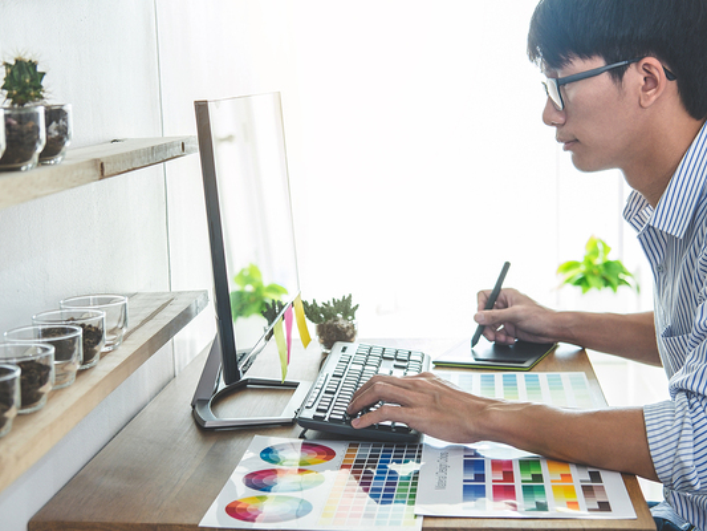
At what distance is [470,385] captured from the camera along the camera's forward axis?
139 cm

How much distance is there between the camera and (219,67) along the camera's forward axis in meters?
1.95

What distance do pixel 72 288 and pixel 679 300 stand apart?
3.20 ft

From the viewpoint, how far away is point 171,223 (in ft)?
5.20

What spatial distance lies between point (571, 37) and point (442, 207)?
168 cm

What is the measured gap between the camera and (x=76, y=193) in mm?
1142

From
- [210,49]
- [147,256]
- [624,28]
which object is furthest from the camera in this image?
[210,49]

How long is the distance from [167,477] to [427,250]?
1.98 m

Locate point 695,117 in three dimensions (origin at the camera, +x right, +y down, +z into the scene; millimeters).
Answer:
(572, -247, 1248)

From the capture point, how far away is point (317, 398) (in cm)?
123

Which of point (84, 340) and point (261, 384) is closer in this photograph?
point (84, 340)

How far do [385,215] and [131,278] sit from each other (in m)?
1.65

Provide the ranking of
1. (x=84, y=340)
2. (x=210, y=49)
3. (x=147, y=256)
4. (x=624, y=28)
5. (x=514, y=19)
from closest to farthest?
(x=84, y=340), (x=624, y=28), (x=147, y=256), (x=210, y=49), (x=514, y=19)

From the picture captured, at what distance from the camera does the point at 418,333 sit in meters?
3.00

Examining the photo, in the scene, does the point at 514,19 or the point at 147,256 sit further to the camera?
the point at 514,19

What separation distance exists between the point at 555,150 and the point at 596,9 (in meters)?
1.68

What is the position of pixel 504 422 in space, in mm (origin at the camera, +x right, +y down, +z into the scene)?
(213, 222, 1056)

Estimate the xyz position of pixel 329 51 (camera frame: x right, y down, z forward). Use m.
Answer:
(-0.09, -0.81, 2.82)

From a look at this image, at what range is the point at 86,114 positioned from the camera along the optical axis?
1188 mm

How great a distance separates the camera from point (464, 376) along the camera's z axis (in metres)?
1.45

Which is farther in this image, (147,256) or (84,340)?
(147,256)

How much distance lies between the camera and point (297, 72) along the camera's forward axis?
283 centimetres

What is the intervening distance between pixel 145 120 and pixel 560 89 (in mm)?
778
